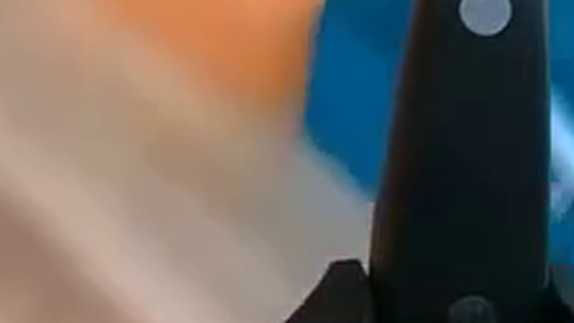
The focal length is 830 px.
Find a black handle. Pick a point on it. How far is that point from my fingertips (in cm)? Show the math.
Where the fingertips would meet: at (466, 291), depth ~ 10.9 cm
Black handle: at (459, 226), depth ~ 9.1 cm
Ahead = object depth - fingertip depth = 9.1 - 10.9 = -1.8 cm
Right of the fingertips ~ -0.2 cm
Down from the fingertips ~ -1.0 cm
Straight-line distance = sqrt(ahead**2 + right**2 + down**2) = sqrt((-1.8)**2 + (-0.2)**2 + (-1.0)**2) = 2.1 cm
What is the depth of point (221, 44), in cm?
38.7
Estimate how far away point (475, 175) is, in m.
0.092
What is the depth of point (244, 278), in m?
0.324
